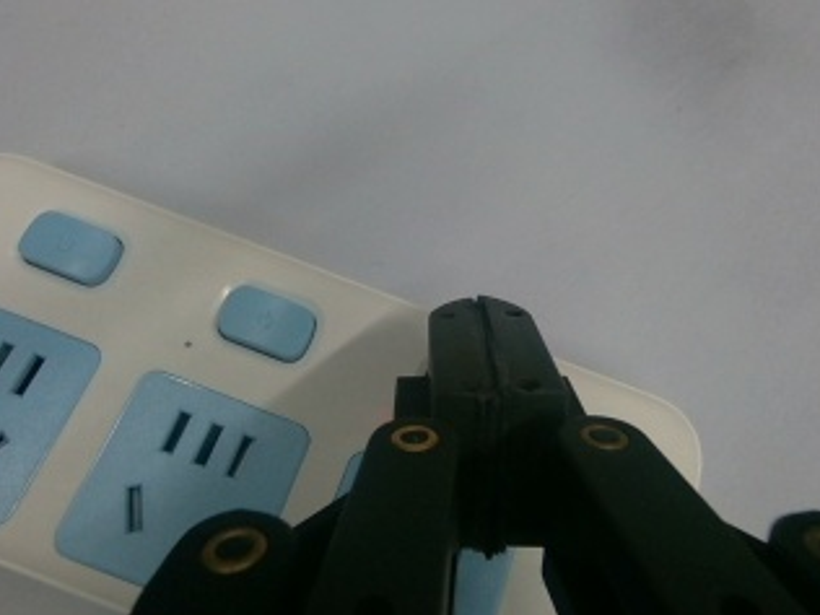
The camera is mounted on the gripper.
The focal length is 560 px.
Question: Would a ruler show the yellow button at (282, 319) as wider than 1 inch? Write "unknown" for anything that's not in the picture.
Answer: unknown

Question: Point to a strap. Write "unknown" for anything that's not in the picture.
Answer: unknown

